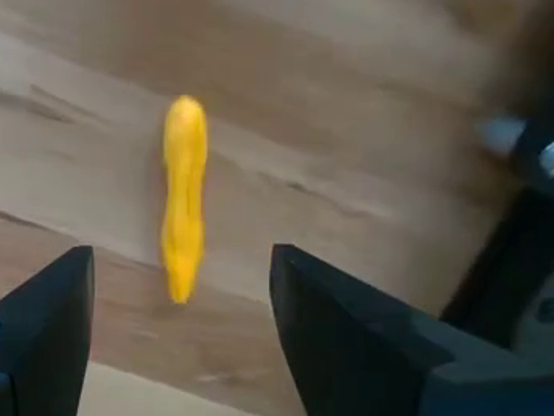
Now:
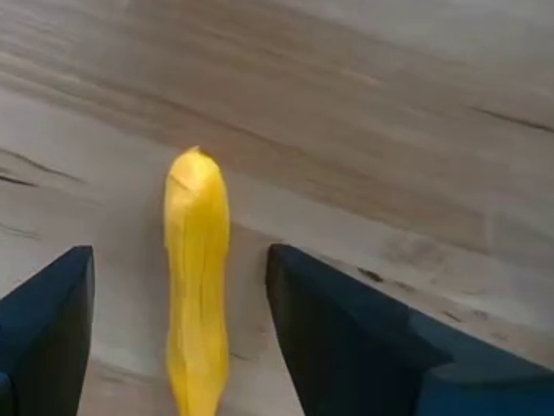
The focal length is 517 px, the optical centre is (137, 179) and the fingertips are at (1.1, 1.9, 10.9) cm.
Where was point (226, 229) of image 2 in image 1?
[205, 153]
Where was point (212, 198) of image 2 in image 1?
[197, 132]
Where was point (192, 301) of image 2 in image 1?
[182, 200]
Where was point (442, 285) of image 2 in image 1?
[342, 193]
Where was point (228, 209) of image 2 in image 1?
[207, 139]
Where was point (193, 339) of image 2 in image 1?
[182, 224]
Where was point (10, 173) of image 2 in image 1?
[56, 113]
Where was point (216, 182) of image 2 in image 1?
[200, 121]
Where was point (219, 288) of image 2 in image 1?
[199, 191]
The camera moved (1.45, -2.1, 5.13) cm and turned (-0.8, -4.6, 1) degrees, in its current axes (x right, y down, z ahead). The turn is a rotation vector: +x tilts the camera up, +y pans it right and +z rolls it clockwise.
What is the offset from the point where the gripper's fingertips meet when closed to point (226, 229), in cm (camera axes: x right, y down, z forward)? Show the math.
Match in image 1: (205, 153)
Lens distortion: small
Without the rotation = (205, 153) rotated by (0.8, 4.6, -1) degrees = (247, 144)
Disparity in y = 144 - 229 = -85 px
Pixels from centre = 144 - 179 = -35 px
Depth = (focal length × move down - pixels from centre × move ahead) / disparity = (517 × (-2.1) - (-35) × 5.13) / (-85) = (-1085.7 - (-179.55)) / (-85) = -906.15 / (-85) = 10.7 cm
Right of the camera = (x - centre x) × depth / focal length = (226 - 137) × 10.7 / 517 = 1.8 cm
Down from the camera = (y - centre y) × depth / focal length = (229 - 179) × 10.7 / 517 = 1.0 cm
From the fingertips = (right, down, depth) - fingertips = (1.8, 1.0, 10.7) - (1.1, 1.9, 10.9) = (0.7, -0.9, -0.2) cm
If I closed now, would that point be between the fingertips? yes
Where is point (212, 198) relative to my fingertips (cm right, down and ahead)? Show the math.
Match in image 1: (197, 132)
Lens distortion: small
Without the rotation = (197, 132) rotated by (0.8, 4.6, -1) degrees = (239, 123)
Disparity in y = 123 - 198 = -75 px
Pixels from centre = 123 - 179 = -56 px
Depth = (focal length × move down - pixels from centre × move ahead) / disparity = (517 × (-2.1) - (-56) × 5.13) / (-75) = (-1085.7 - (-287.28)) / (-75) = -798.42 / (-75) = 10.6 cm
Right of the camera = (x - centre x) × depth / focal length = (212 - 137) × 10.6 / 517 = 1.5 cm
Down from the camera = (y - centre y) × depth / focal length = (198 - 179) × 10.6 / 517 = 0.4 cm
From the fingertips = (right, down, depth) - fingertips = (1.5, 0.4, 10.6) - (1.1, 1.9, 10.9) = (0.4, -1.5, -0.3) cm
If I closed now, would that point be between the fingertips? maybe
